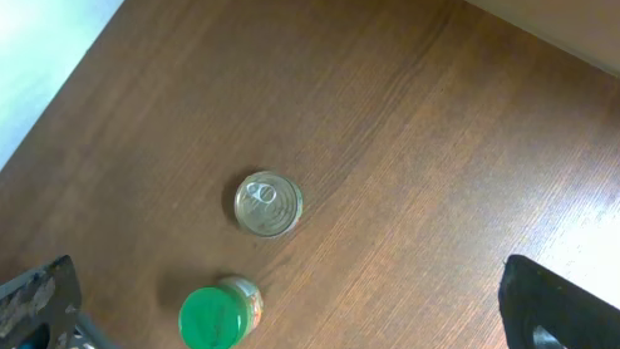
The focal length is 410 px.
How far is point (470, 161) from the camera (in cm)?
45.7
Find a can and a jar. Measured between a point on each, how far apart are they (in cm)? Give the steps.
Can: pixel (269, 205), depth ≈ 46.6 cm
Jar: pixel (217, 315), depth ≈ 40.2 cm
Offset across the image ≈ 10.9 cm
Depth offset = 46.6 - 40.2 = 6.4 cm
Total distance = √(offset across the image² + depth offset²) = √(10.9² + 6.4²) = 12.6 cm
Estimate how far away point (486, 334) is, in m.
0.42
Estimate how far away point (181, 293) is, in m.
0.50
